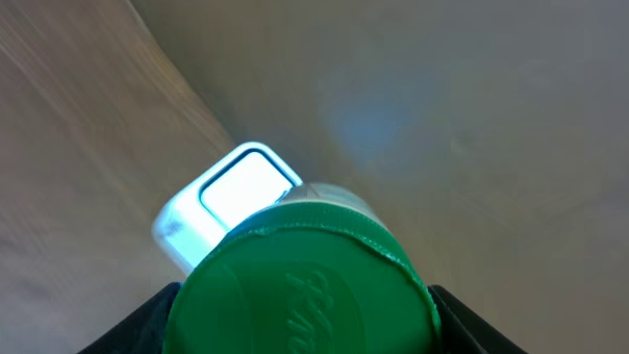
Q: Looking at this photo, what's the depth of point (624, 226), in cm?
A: around 23.7cm
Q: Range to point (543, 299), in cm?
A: around 29.0cm
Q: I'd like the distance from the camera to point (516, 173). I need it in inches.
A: around 10.6in
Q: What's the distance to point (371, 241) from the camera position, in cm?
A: around 7.2cm
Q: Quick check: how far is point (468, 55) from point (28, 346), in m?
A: around 0.392m
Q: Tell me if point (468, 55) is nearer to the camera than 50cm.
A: yes
